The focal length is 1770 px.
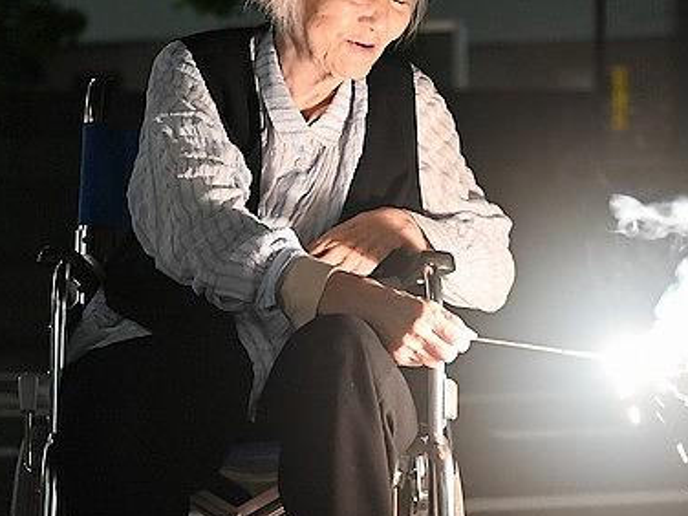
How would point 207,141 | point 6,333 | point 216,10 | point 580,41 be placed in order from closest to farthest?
point 207,141
point 6,333
point 216,10
point 580,41

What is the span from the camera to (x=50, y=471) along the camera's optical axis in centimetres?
282

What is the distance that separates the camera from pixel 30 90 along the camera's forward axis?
1055 centimetres

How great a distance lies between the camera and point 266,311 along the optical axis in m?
3.00

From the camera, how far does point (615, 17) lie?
1676cm

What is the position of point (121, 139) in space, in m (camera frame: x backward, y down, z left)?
(-3.39, -0.23, 0.43)

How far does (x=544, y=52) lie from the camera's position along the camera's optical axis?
63.7 feet

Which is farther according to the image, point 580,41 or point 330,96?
point 580,41

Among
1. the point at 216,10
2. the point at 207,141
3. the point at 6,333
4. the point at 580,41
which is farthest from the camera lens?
the point at 580,41

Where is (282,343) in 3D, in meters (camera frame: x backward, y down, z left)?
(-3.00, 0.14, 0.10)

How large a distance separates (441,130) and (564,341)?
7.22m

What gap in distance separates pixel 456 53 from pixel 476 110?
10.2 feet

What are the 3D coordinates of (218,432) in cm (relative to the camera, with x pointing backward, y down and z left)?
(-292, 29, 21)

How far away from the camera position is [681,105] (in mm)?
11785

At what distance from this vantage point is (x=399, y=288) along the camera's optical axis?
3.05 meters

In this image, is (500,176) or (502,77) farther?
(502,77)

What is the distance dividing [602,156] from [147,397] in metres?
8.31

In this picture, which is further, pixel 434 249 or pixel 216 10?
pixel 216 10

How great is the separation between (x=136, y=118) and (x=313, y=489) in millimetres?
1098

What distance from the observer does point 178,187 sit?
2943 mm

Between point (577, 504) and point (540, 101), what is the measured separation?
17.3 ft

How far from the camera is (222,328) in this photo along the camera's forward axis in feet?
9.90

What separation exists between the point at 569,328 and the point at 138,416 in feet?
25.4
